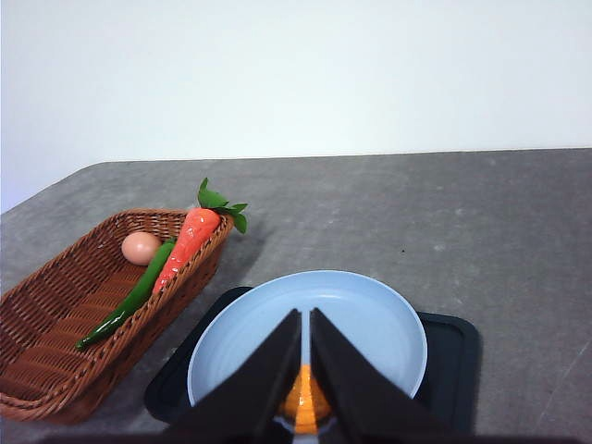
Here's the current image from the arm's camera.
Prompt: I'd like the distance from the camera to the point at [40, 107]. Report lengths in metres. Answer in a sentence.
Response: From the viewpoint of this photo, the point at [40, 107] is 0.960 m away.

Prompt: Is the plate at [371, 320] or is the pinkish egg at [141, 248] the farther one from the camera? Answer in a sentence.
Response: Of the plate at [371, 320] and the pinkish egg at [141, 248], the camera is farther from the pinkish egg.

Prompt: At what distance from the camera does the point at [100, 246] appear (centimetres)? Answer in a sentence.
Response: The z-distance from the camera to the point at [100, 246] is 53.9 cm.

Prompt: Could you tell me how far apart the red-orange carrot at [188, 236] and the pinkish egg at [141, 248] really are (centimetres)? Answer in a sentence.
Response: The red-orange carrot at [188, 236] and the pinkish egg at [141, 248] are 8.8 cm apart.

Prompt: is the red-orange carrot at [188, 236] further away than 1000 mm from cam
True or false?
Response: False.

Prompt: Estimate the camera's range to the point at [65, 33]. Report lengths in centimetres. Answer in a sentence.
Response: The distance from the camera to the point at [65, 33] is 83.4 cm.

